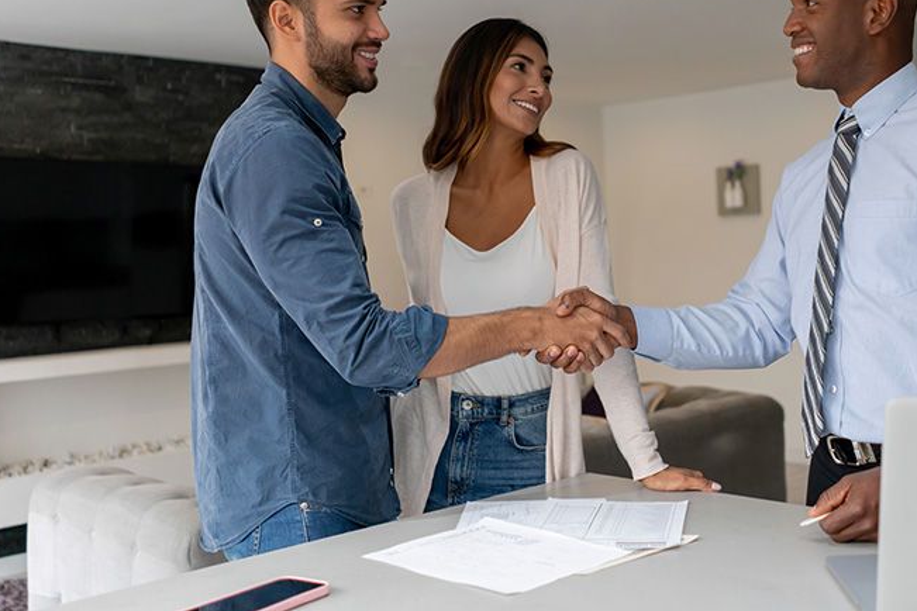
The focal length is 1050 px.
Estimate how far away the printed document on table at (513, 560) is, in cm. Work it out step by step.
Edge pixels: (365, 557), (629, 554)
True span ≈ 30.4 cm
Apparent span = sqrt((629 - 365)^2 + (557 - 554)^2) = 264 px
Distance = focal length * true span / apparent span = 1050 * 30.4 / 264 = 120.9 cm
